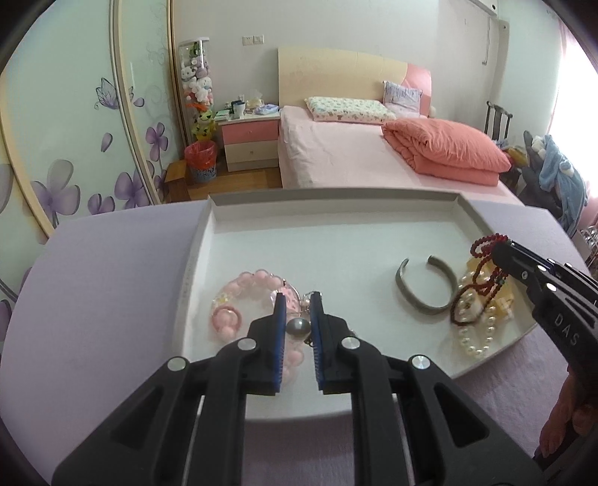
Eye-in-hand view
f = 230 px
Estimate, in the real 3D scene, the distance from the point at column 315, row 82 to the point at column 458, row 401.
~200.3 centimeters
Estimate, in the real 3D scene, the distance from the point at column 267, row 355 to the point at column 355, row 223.
~19.5 centimeters
Estimate, in the real 3D scene, the distance from the point at column 349, row 406 to the point at column 181, row 218.
~25.7 centimeters
